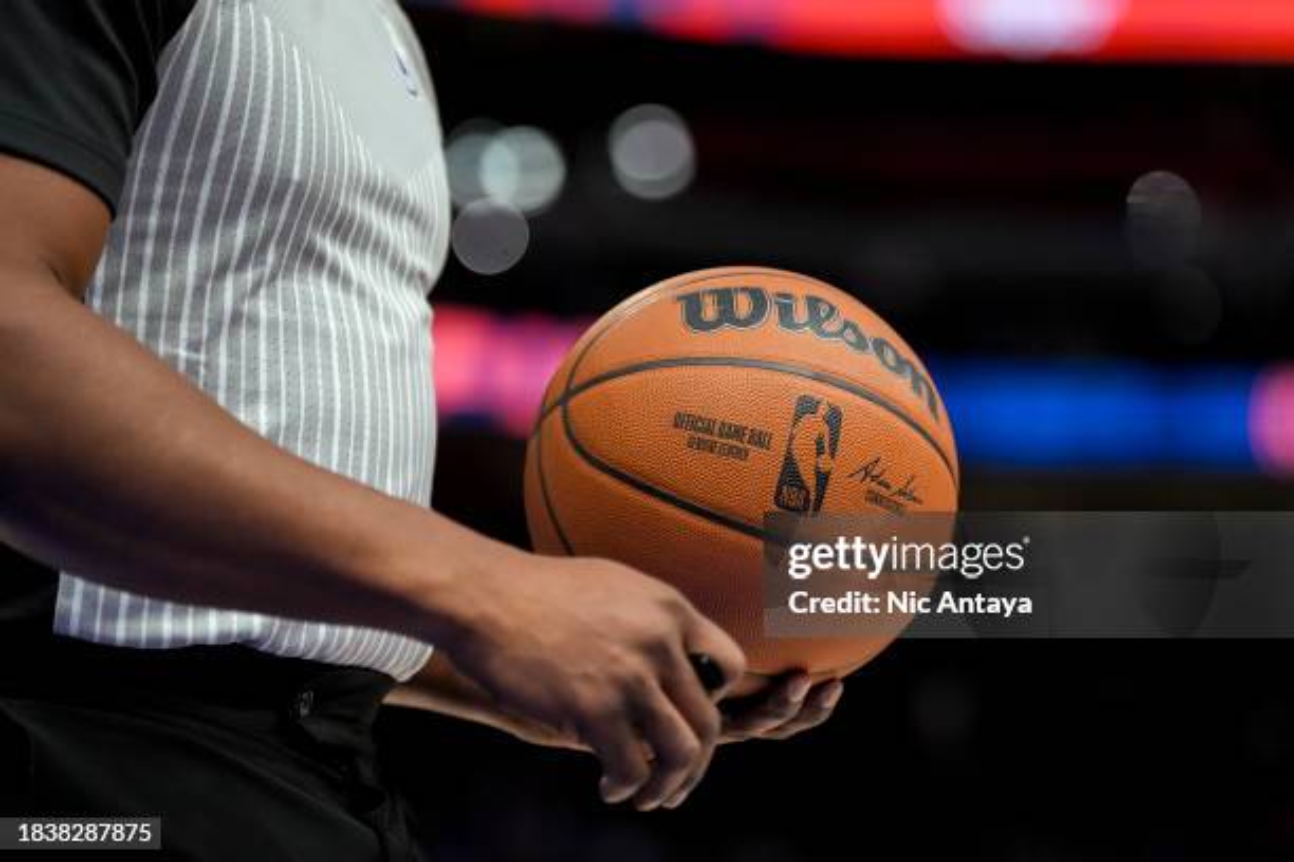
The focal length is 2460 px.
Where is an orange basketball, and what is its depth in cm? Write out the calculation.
Location: (732, 440)
Endpoints: (525, 478), (939, 406)
Size in pixels = sqrt((939 - 525)**2 + (478 - 406)**2) = 420 px
Actual size ~ 23.8 cm
Distance from the camera = focal length * actual size / size in pixels = 2460 * 23.8 / 420 = 139.4 cm
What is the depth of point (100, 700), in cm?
122.0
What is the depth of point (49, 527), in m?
1.069
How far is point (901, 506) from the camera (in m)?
1.393
